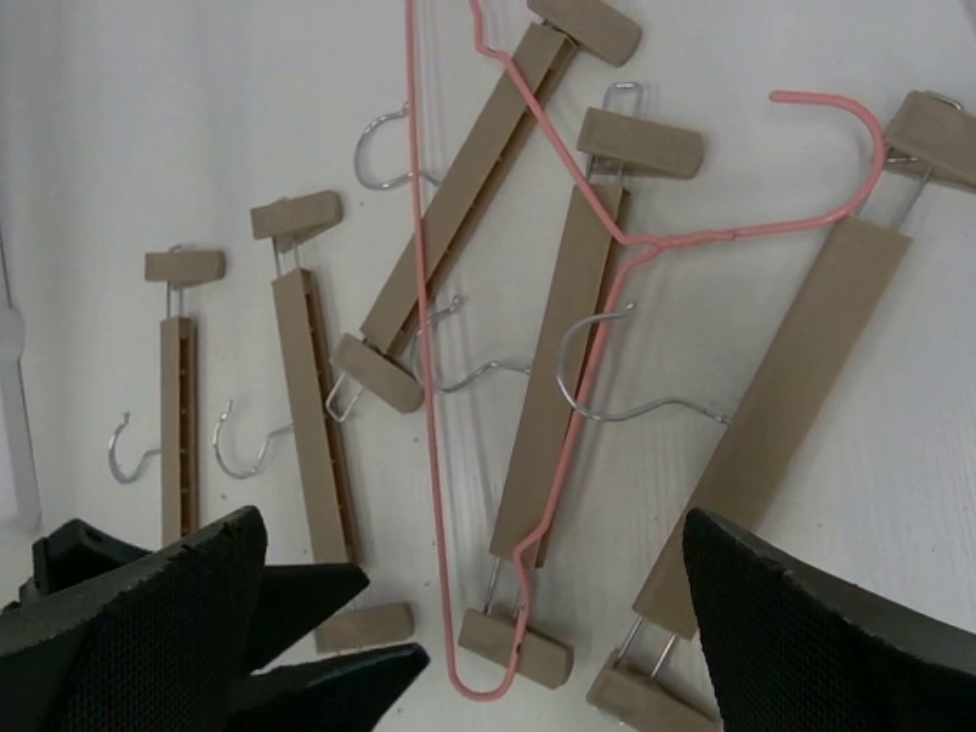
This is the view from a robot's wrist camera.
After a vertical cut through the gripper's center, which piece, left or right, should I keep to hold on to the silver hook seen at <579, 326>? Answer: Right
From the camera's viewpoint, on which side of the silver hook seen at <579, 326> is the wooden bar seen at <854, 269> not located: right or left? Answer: Left
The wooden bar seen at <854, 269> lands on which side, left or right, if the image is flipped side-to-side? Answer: Left
